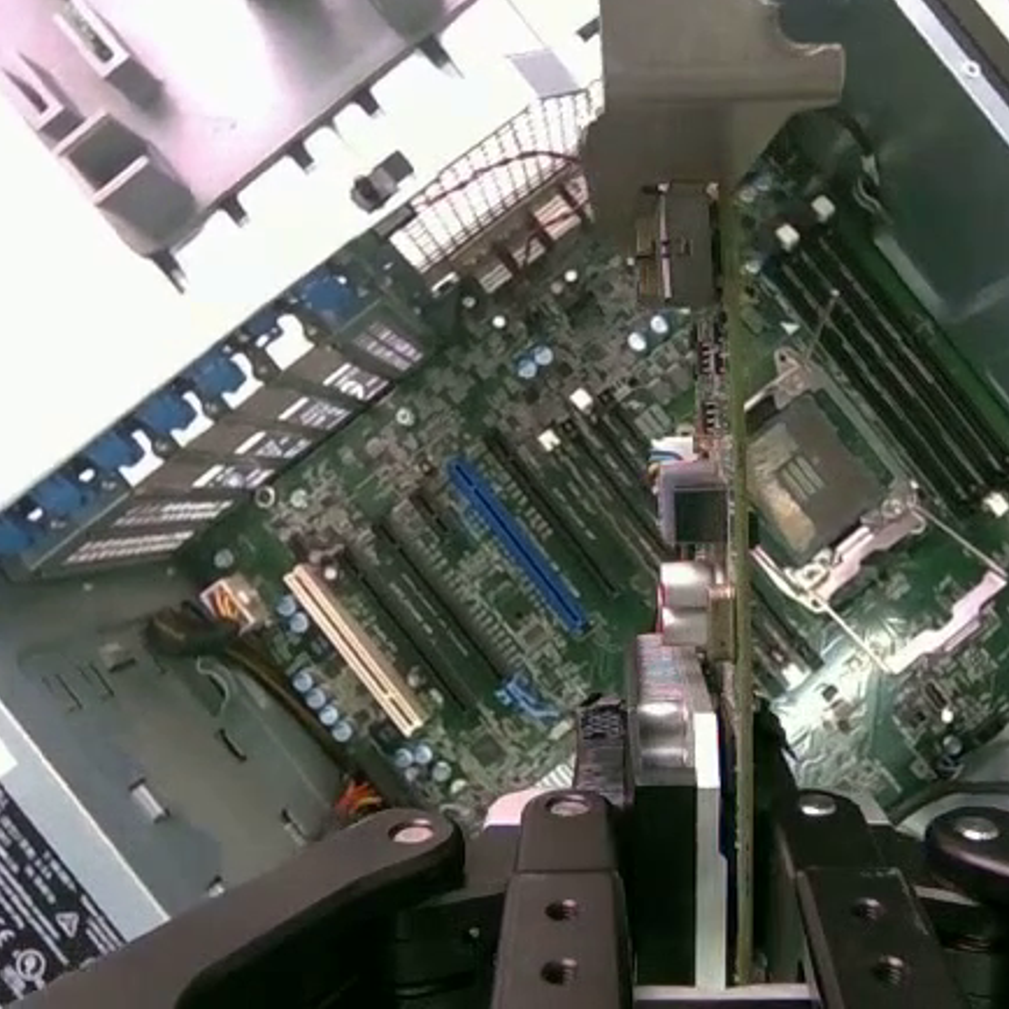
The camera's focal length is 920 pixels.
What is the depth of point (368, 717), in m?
0.397
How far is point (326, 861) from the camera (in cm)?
9.6
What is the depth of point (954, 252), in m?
0.357
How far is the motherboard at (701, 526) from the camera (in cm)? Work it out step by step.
Actual size ≈ 31.8 cm
Edge pixels: (354, 763), (955, 353)
Size in pixels = √((955 − 354)² + (763 − 353)²) = 728 px
Depth = focal length × actual size / size in pixels = 920 × 31.8 / 728 = 40.2 cm
